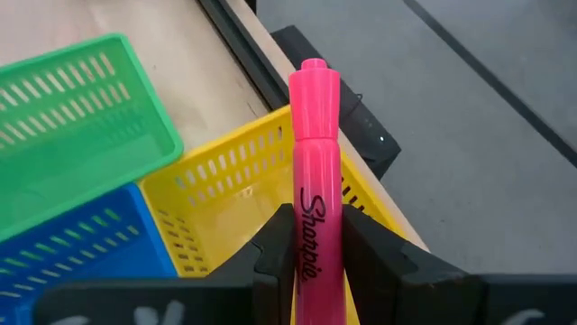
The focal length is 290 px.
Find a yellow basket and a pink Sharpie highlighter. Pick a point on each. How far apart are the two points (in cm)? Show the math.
Yellow basket: at (217, 193), depth ~ 20.3 cm
Pink Sharpie highlighter: at (315, 81), depth ~ 9.7 cm
Gap in the image plane ~ 7.5 cm
Depth gap = 20.3 - 9.7 = 10.6 cm
Distance = sqrt(gap in the image plane**2 + depth gap**2) = sqrt(7.5**2 + 10.6**2) = 13.0 cm
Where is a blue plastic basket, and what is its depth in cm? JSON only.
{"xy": [99, 242], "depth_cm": 17.6}
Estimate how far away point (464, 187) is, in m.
1.187
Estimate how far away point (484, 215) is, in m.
1.140
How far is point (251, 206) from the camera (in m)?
0.212
